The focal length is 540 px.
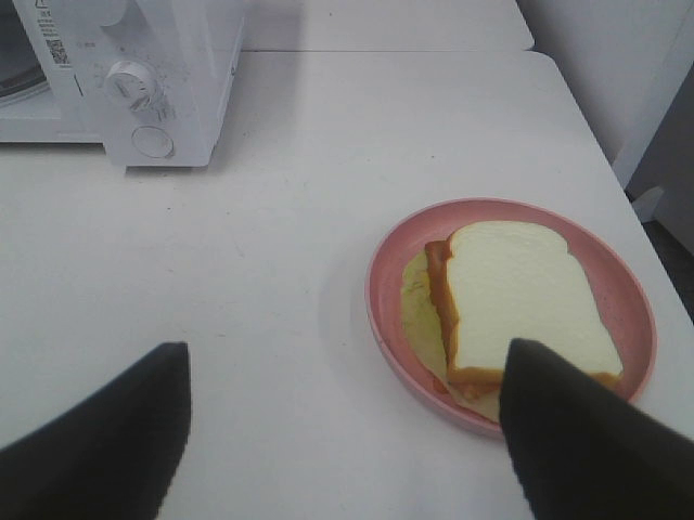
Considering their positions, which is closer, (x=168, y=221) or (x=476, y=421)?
(x=476, y=421)

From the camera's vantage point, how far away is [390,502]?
0.331m

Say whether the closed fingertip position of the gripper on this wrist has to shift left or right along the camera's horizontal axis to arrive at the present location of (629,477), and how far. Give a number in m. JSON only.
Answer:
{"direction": "right", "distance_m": 0.038}

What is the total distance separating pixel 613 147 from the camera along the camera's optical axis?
595 mm

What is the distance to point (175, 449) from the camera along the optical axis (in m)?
0.110

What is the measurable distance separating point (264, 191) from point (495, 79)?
1.075 feet

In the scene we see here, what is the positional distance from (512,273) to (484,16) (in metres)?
0.517

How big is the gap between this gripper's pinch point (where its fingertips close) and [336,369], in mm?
278

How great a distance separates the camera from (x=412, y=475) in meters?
0.342

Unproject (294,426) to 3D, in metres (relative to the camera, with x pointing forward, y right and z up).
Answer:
(0.363, -0.035, -0.125)

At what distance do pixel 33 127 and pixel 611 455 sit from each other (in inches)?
21.19

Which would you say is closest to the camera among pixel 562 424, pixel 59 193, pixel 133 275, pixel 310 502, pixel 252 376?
pixel 562 424

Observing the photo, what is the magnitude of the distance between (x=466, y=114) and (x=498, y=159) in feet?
0.271

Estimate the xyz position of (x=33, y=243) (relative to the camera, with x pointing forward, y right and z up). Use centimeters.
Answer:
(47.6, -27.3, -0.4)

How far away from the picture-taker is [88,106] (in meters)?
0.470

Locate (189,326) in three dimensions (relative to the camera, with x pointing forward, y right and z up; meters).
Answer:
(0.417, -0.121, -0.067)

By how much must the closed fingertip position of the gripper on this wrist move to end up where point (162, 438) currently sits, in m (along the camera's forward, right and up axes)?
(-0.018, -0.035, -0.006)

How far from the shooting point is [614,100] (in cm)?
59.4

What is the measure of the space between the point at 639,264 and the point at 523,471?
16.14 inches

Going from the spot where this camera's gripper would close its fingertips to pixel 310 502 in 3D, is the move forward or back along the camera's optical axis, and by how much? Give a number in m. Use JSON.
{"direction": "forward", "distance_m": 0.210}

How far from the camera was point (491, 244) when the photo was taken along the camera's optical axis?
1.314ft

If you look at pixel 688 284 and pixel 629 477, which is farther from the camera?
pixel 688 284

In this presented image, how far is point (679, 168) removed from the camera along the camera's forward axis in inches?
38.55

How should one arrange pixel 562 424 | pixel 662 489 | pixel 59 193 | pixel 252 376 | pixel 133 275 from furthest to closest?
pixel 59 193, pixel 133 275, pixel 252 376, pixel 562 424, pixel 662 489

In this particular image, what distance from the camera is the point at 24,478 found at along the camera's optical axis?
0.222 ft

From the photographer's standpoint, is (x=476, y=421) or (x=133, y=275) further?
(x=133, y=275)

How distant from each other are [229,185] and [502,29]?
0.454 m
